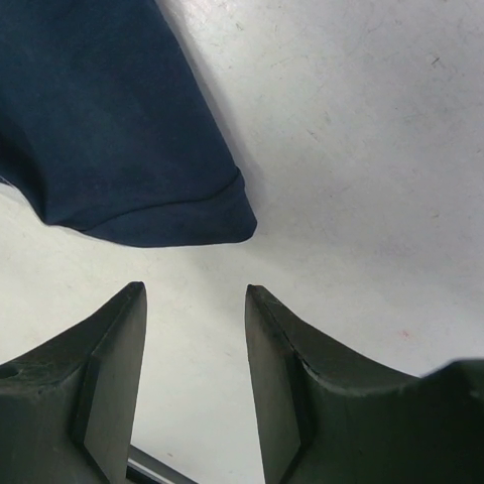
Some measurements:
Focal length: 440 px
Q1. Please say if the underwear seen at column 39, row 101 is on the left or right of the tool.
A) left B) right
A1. A

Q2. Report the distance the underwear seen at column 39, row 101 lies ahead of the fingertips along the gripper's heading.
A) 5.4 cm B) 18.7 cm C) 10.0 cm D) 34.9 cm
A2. A

